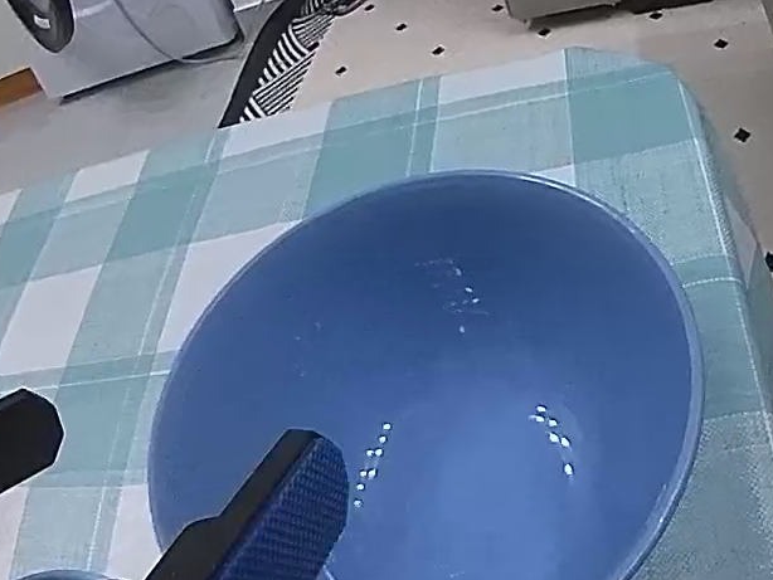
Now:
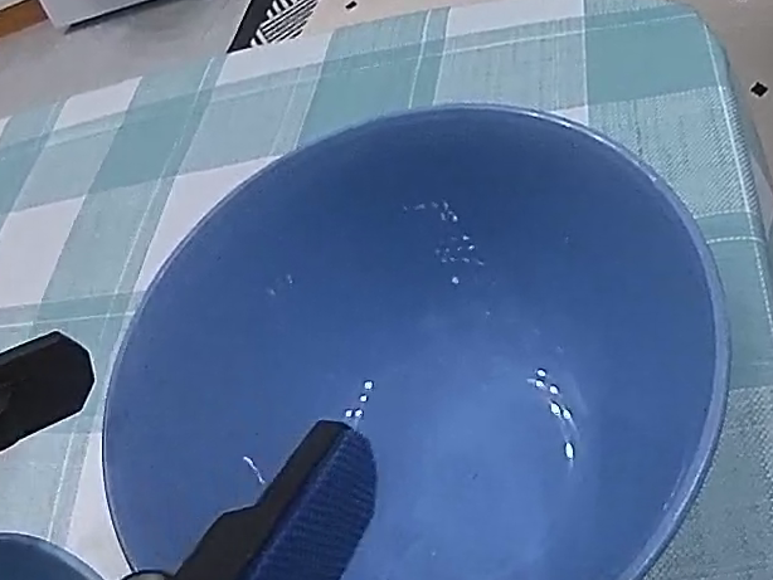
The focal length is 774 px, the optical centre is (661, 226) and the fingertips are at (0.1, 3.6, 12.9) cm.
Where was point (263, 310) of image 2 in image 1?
[281, 364]
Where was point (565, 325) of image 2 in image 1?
[560, 365]
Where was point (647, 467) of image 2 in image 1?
[634, 483]
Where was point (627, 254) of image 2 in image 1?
[612, 299]
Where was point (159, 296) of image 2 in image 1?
[189, 356]
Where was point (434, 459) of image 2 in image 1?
[447, 490]
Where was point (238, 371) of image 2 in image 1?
[267, 419]
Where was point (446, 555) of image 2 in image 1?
[463, 576]
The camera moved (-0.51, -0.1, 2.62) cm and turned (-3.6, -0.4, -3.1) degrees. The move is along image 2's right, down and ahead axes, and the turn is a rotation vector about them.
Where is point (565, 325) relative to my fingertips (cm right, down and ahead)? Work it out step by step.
Same point in image 1: (560, 365)
Lens distortion: too large to triangulate
Depth ≈ 22.7 cm
Right of the camera = (x - centre x) × depth / focal length = (565 - 661) × 22.7 / 774 = -2.8 cm
Down from the camera = (y - centre y) × depth / focal length = (325 - 226) × 22.7 / 774 = 2.9 cm
From the fingertips = (right, down, depth) - fingertips = (-2.8, 2.9, 22.7) - (0.1, 3.6, 12.9) = (-2.9, -0.7, 9.8) cm
Between the fingers? no
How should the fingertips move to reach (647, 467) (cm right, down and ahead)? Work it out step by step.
Same point in image 1: (634, 483)
Lens distortion: too large to triangulate
Depth ≈ 18.0 cm
Right of the camera ≈ -0.3 cm
Down from the camera ≈ 5.8 cm
From the fingertips = (right, down, depth) - fingertips = (-0.3, 5.8, 18.0) - (0.1, 3.6, 12.9) = (-0.4, 2.2, 5.1) cm
Between the fingers? no
